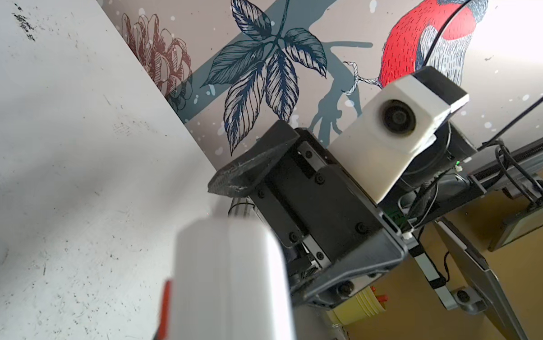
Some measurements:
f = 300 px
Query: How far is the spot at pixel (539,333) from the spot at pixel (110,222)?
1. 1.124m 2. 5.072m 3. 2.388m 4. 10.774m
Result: 1
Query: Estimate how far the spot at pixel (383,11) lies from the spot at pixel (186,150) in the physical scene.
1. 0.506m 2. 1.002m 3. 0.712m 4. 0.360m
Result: 1
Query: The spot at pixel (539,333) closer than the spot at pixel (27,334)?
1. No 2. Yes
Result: 1
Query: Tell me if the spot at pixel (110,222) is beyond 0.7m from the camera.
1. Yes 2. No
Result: 2
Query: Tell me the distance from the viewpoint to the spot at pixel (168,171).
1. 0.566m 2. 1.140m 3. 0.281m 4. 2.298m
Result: 1
